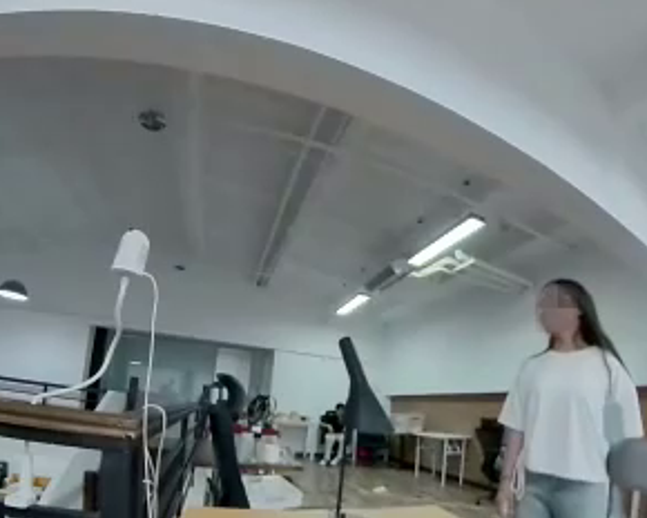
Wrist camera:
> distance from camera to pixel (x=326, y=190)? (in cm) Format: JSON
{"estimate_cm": 388.0}
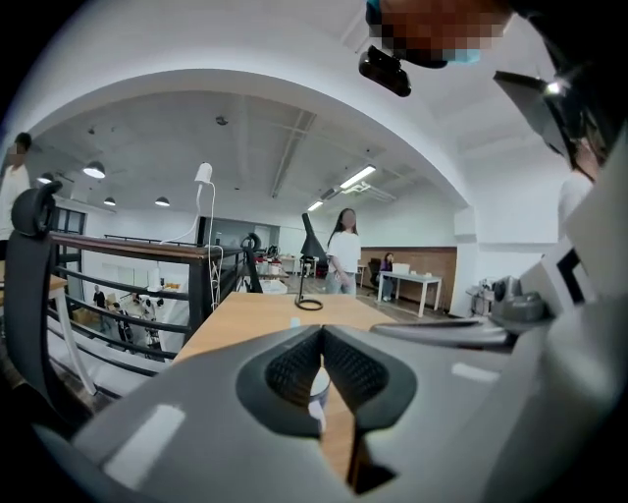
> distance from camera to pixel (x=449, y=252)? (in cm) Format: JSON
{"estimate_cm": 248.7}
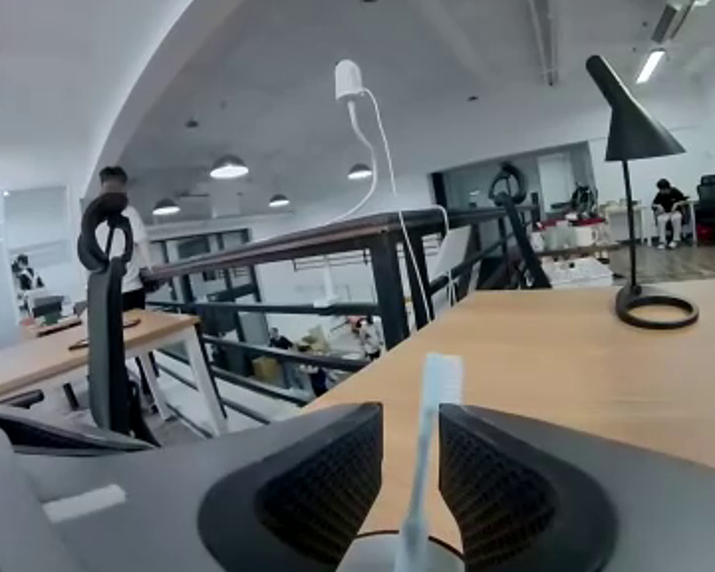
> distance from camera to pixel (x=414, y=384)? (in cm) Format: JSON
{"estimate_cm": 41.6}
